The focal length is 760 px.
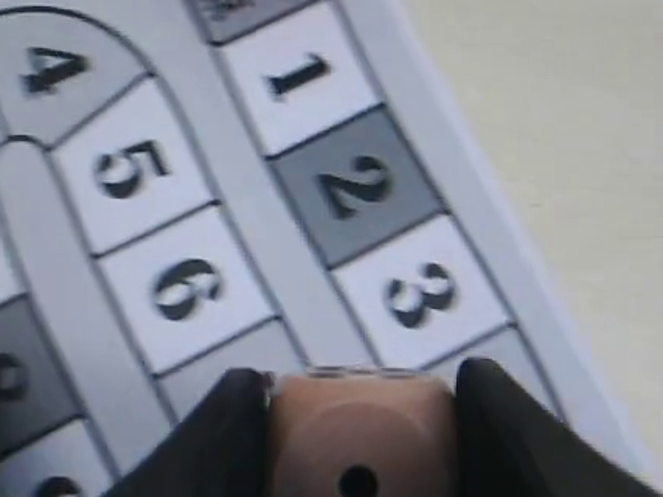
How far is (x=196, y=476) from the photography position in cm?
8.4

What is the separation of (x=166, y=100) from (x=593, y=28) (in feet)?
0.51

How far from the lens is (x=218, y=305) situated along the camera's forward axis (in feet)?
0.84

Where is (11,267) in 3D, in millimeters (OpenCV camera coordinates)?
(-107, 7, 258)

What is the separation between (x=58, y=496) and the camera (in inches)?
9.61

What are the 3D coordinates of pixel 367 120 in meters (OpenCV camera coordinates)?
(0.013, -0.046, 0.272)

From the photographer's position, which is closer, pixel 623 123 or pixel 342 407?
pixel 342 407

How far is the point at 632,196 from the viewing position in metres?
0.27

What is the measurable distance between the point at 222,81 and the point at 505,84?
101 millimetres

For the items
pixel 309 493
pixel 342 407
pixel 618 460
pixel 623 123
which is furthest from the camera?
pixel 623 123

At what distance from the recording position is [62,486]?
0.803 feet

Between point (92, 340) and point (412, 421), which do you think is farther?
point (92, 340)

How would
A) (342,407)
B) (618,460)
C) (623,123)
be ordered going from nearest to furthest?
(342,407), (618,460), (623,123)

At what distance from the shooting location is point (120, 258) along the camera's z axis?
0.26m

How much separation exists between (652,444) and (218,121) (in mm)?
182

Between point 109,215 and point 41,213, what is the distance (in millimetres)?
23

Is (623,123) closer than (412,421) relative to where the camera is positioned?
No

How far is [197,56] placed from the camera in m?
0.28

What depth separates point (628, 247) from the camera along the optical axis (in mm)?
265

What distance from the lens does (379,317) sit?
0.26 m

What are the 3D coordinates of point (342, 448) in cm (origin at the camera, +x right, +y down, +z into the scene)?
(0.1, 2.4, 9.4)

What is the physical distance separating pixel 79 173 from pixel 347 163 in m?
0.09
